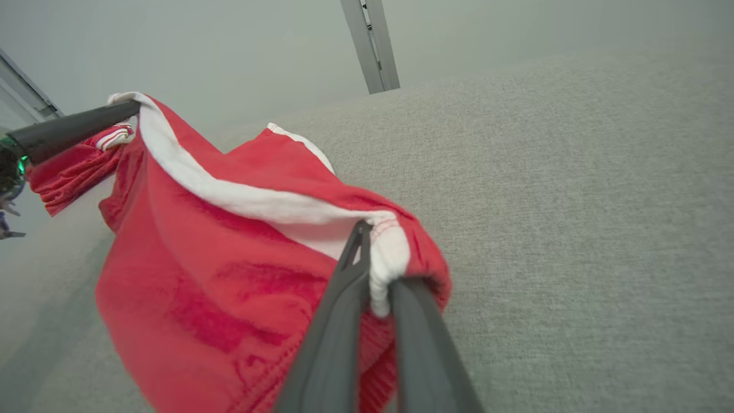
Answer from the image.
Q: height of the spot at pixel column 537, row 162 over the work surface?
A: It's 0.0 cm up.
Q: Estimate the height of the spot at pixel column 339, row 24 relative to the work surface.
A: Its height is 1.5 cm.
